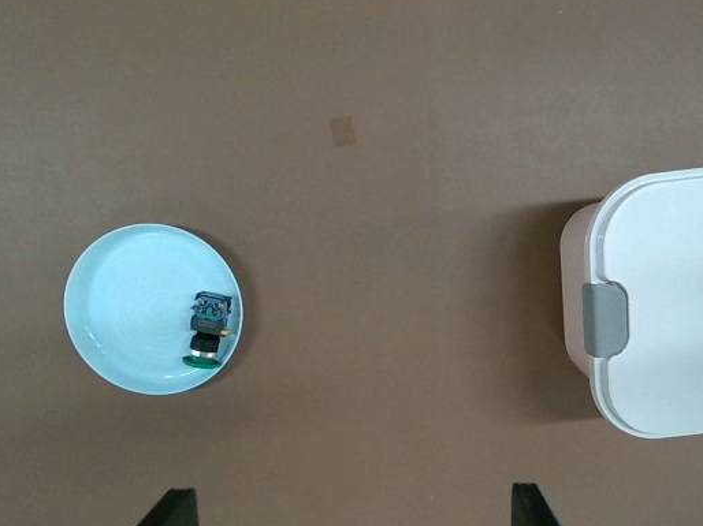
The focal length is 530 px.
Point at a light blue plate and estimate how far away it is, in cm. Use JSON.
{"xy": [136, 280], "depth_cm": 57.0}
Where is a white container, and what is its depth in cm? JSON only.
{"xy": [695, 267], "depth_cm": 45.5}
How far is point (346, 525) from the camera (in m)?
0.63
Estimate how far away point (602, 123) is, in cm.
58.3
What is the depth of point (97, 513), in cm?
60.7
